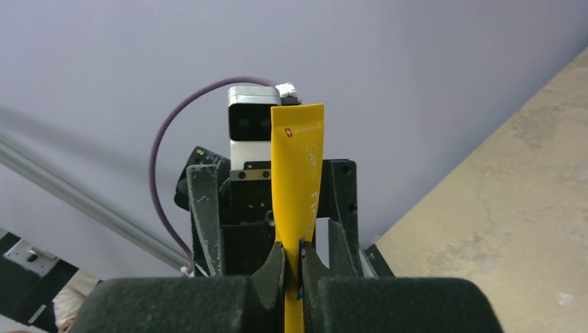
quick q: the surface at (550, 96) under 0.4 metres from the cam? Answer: No.
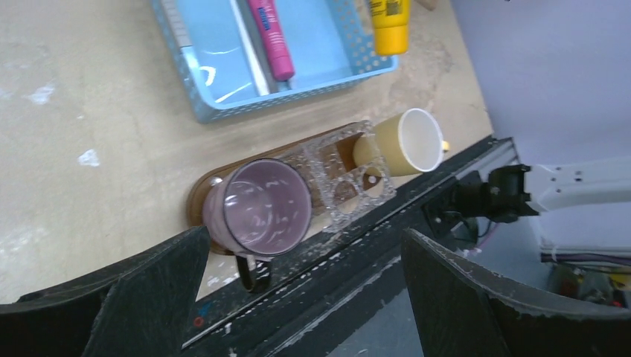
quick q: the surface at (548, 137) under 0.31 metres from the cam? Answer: No.
